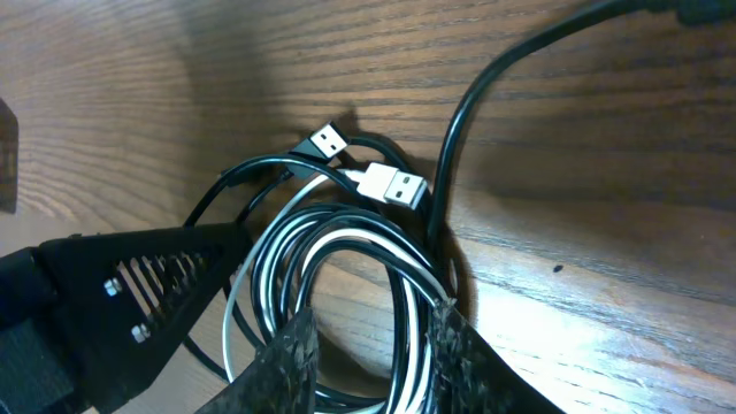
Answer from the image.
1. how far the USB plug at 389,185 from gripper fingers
Approx. 6.7 centimetres.
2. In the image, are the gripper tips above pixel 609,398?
Yes.
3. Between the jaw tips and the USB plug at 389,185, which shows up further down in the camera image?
The jaw tips.
